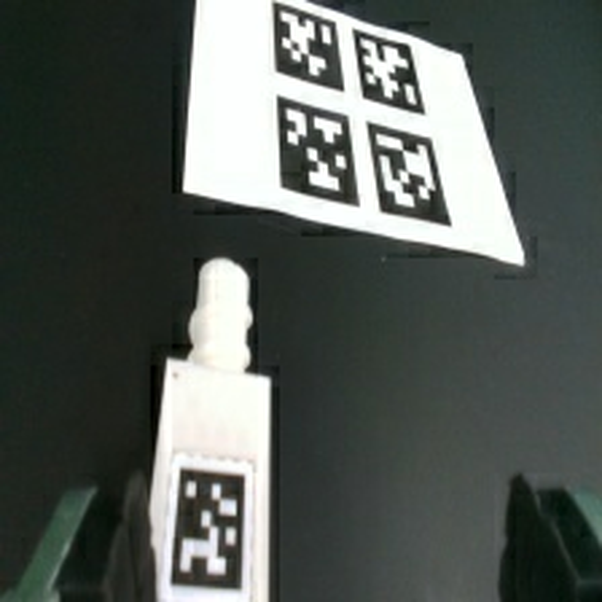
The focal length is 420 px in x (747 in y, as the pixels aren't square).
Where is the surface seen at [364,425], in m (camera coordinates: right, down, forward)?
(0.027, 0.033, 0.192)

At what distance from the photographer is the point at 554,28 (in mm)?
424

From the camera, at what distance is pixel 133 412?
0.166 metres

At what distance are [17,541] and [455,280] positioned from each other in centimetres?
21.5

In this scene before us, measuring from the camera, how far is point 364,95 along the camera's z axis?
291 mm

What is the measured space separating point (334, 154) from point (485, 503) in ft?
0.448

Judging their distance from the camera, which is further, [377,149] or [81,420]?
[377,149]

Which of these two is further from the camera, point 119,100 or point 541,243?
point 541,243

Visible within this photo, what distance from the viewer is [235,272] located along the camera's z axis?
15.9cm

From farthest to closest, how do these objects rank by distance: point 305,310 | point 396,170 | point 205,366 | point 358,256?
point 396,170
point 358,256
point 305,310
point 205,366

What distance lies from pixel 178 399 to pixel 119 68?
153 mm

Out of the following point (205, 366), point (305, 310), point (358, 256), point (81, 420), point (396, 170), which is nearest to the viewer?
point (205, 366)

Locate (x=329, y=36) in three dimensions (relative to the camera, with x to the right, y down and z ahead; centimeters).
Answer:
(1.7, -10.6, 30.7)

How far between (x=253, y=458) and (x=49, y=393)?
88mm

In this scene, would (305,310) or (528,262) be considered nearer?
(305,310)

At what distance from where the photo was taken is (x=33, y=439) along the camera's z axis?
0.502 feet

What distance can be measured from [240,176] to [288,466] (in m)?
0.099

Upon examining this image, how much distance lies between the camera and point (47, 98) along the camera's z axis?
21.5cm

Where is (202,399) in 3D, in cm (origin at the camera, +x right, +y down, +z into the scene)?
(-3.2, 1.8, 13.2)

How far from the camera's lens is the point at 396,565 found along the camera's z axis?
17.1cm

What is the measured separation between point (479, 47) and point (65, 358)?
1.113ft

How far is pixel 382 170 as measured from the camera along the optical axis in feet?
0.871

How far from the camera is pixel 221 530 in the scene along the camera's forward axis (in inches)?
4.57
